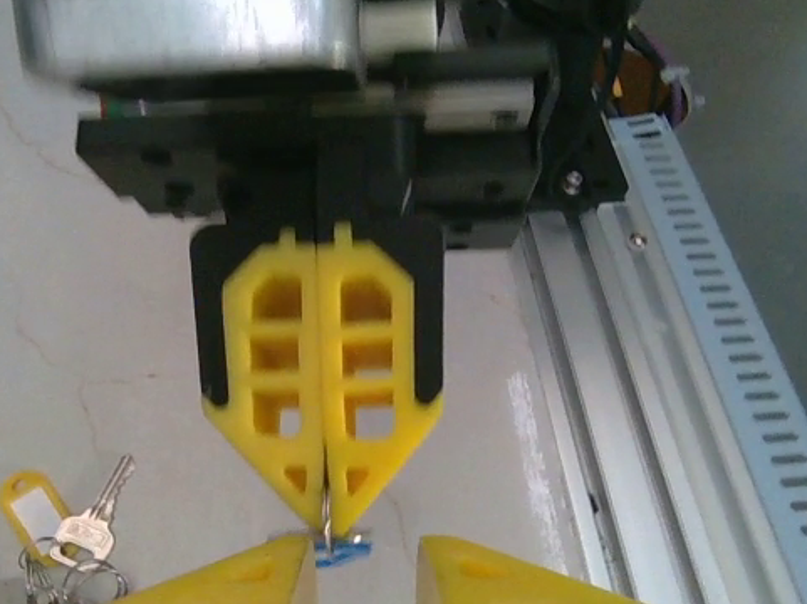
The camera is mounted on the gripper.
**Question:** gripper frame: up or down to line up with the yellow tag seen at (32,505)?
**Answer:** down

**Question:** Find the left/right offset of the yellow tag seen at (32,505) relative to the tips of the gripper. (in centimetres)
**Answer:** 14.7 cm to the left

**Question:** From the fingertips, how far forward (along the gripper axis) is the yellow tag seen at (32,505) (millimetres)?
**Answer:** about 158 mm

